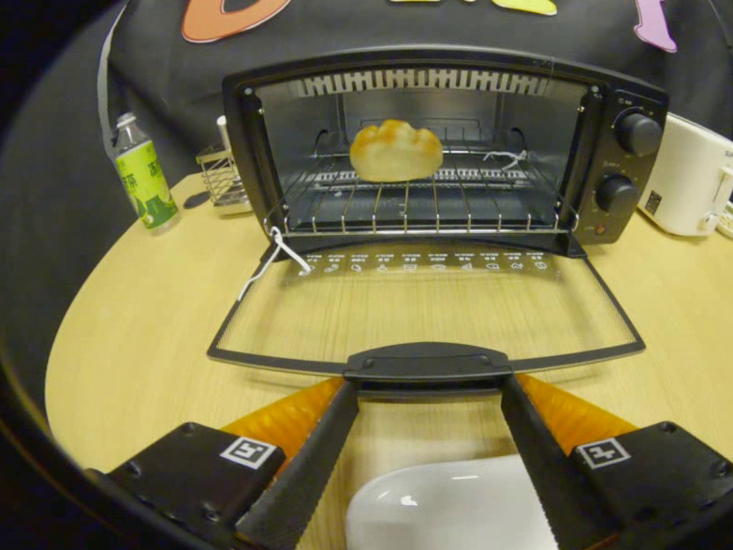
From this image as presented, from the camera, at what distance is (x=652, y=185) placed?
0.215 meters

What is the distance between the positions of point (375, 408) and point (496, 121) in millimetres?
387

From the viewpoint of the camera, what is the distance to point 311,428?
0.325 ft

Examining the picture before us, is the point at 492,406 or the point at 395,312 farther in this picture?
the point at 395,312

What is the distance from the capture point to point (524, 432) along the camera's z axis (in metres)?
0.090

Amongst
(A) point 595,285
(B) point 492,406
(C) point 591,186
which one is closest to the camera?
(B) point 492,406

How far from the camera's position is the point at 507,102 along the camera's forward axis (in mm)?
287

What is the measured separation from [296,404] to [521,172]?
0.991ft

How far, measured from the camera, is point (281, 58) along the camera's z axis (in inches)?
5.51

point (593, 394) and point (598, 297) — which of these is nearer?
point (593, 394)

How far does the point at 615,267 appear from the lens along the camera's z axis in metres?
0.206

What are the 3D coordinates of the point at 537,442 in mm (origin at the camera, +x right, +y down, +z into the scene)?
(54, 69, 76)

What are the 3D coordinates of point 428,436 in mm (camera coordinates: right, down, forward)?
(28, 103, 142)

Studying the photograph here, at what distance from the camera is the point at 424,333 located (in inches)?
7.71

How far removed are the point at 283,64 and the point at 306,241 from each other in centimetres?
16.2

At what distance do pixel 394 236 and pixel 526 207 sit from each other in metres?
0.124

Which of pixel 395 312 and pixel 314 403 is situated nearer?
pixel 314 403

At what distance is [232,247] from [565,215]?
32.6cm

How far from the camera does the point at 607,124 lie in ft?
0.419

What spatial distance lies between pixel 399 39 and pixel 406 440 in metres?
0.599

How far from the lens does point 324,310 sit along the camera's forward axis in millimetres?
224

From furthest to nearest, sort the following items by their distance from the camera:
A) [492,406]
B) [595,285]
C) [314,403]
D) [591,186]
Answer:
1. [595,285]
2. [591,186]
3. [492,406]
4. [314,403]

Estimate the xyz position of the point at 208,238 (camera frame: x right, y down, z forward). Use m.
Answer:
(-0.198, -0.047, 0.330)
